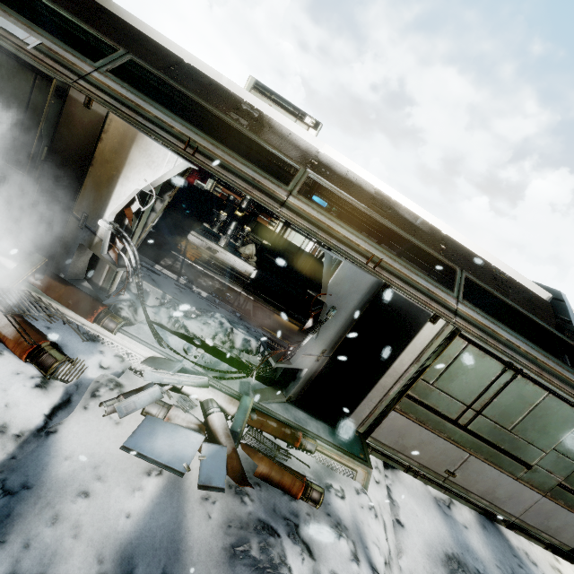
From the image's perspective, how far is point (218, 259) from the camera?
36.2ft

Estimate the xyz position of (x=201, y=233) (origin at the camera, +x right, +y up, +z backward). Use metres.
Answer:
(-3.41, 2.13, -11.43)

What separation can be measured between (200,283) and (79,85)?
16.9ft

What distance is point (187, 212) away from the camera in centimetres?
1325

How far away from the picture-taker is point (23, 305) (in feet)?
13.4

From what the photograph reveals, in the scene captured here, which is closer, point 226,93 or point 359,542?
point 359,542

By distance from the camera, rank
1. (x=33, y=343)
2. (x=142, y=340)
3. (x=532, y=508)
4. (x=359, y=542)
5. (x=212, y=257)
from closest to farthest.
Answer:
(x=33, y=343) < (x=359, y=542) < (x=142, y=340) < (x=532, y=508) < (x=212, y=257)

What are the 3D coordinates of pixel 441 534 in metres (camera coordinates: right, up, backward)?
(2.59, -4.15, -4.81)

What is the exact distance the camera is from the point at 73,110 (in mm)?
4352

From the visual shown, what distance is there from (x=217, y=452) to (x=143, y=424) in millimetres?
978

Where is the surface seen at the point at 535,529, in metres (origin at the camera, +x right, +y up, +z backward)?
(5.08, -4.95, -5.86)

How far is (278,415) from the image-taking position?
473 centimetres

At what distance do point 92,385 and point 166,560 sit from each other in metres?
2.18

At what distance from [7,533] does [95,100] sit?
518 centimetres

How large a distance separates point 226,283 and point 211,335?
421cm

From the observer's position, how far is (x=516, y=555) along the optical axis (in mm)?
5355

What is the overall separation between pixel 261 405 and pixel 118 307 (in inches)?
109

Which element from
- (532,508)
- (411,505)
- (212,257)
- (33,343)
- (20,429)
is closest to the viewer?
(20,429)

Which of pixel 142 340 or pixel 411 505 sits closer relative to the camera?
pixel 142 340

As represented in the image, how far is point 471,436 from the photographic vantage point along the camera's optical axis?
5316 millimetres

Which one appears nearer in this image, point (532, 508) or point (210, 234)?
point (532, 508)

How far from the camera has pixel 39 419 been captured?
3139mm

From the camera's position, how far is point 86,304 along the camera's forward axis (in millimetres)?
4273
